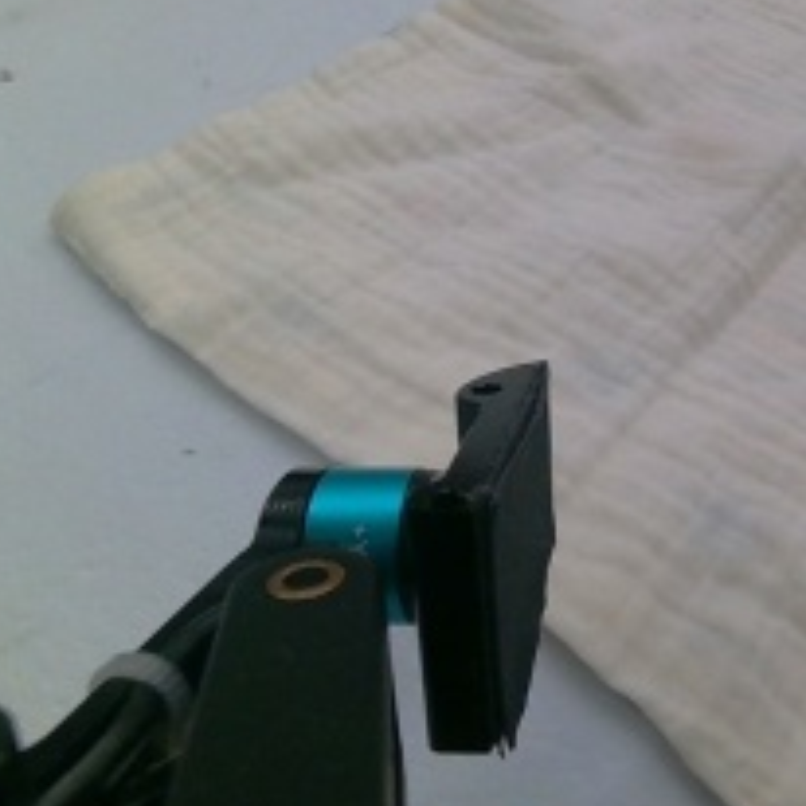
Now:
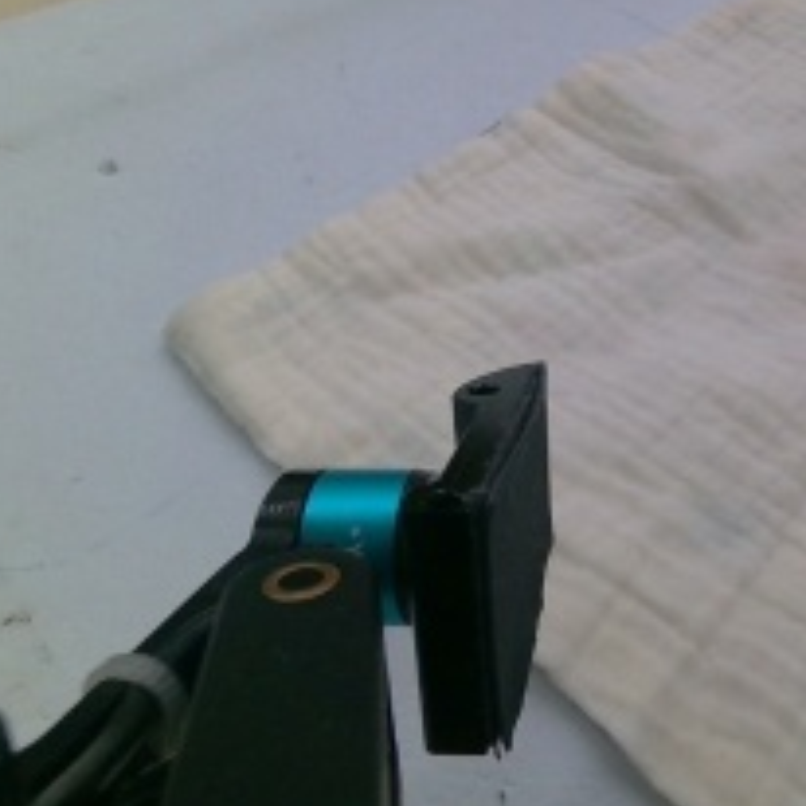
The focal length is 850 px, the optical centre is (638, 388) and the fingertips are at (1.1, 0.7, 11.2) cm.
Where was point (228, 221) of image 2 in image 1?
[121, 119]
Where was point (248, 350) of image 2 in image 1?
[134, 231]
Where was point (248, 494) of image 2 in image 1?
[129, 360]
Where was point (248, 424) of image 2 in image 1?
[131, 297]
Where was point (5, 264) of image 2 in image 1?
out of view
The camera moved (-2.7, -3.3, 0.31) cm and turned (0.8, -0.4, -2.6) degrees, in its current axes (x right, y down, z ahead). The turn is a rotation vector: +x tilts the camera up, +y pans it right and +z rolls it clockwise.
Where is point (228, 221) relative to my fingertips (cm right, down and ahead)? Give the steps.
In image 1: (121, 119)
Lens distortion: small
Without the rotation = (121, 119) rotated by (-0.8, 0.4, 2.6) degrees = (144, 110)
Parallax in y = 110 - 221 = -111 px
Pixels from centre = 110 - 388 = -278 px
Depth = (focal length × move down - pixels from centre × move ahead) / parallax = (850 × (-3.3) - (-278) × 0.31) / (-111) = (-2805 - (-86.18)) / (-111) = -2718.82 / (-111) = 24.5 cm
Right of the camera = (x - centre x) × depth / focal length = (228 - 638) × 24.5 / 850 = -11.8 cm
Down from the camera = (y - centre y) × depth / focal length = (221 - 388) × 24.5 / 850 = -4.8 cm
From the fingertips = (right, down, depth) - fingertips = (-11.8, -4.8, 24.5) - (1.1, 0.7, 11.2) = (-12.9, -5.5, 13.3) cm
Is that point where the fingertips would close? no
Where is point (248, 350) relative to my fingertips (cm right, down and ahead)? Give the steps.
In image 1: (134, 231)
Lens distortion: small
Without the rotation = (134, 231) rotated by (-0.8, 0.4, 2.6) degrees = (151, 221)
Parallax in y = 221 - 350 = -129 px
Pixels from centre = 221 - 388 = -167 px
Depth = (focal length × move down - pixels from centre × move ahead) / parallax = (850 × (-3.3) - (-167) × 0.31) / (-129) = (-2805 - (-51.77)) / (-129) = -2753.23 / (-129) = 21.3 cm
Right of the camera = (x - centre x) × depth / focal length = (248 - 638) × 21.3 / 850 = -9.8 cm
Down from the camera = (y - centre y) × depth / focal length = (350 - 388) × 21.3 / 850 = -1.0 cm
From the fingertips = (right, down, depth) - fingertips = (-9.8, -1.0, 21.3) - (1.1, 0.7, 11.2) = (-10.9, -1.7, 10.1) cm
Is that point where the fingertips would close? no
